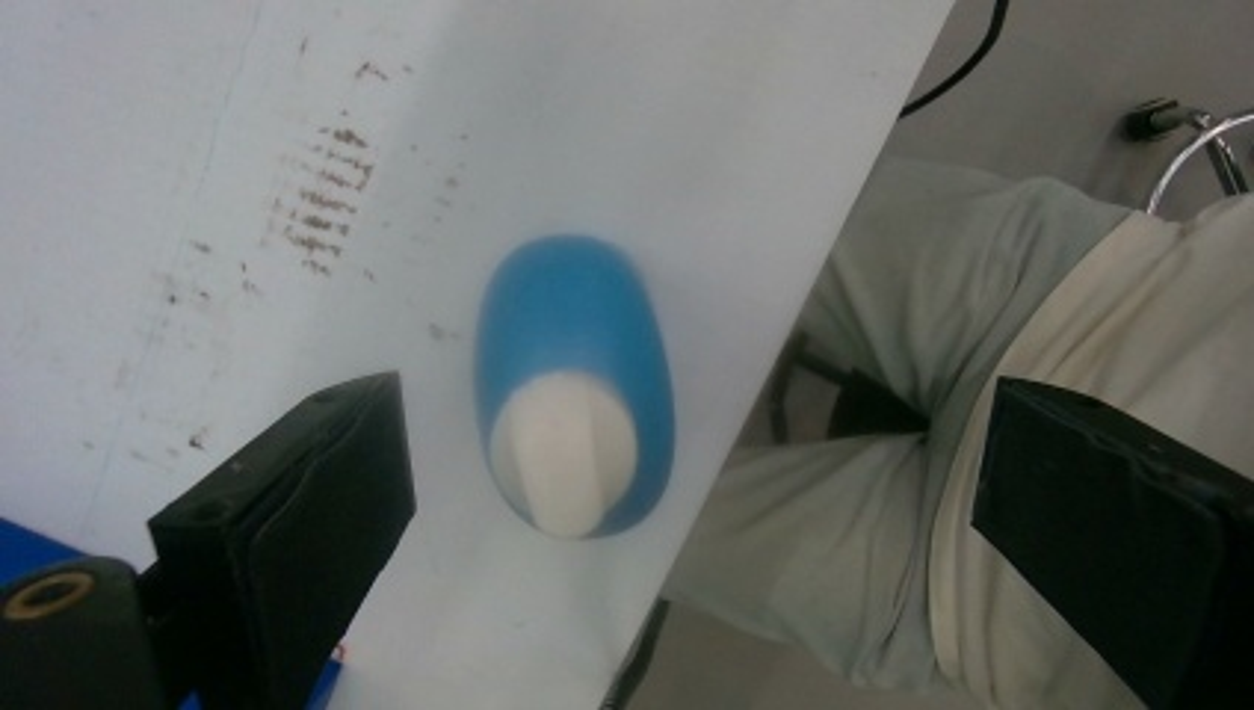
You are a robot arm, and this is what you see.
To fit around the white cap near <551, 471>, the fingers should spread 1.3 inches.
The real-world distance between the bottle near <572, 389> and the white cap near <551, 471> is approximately 0.7 inches.
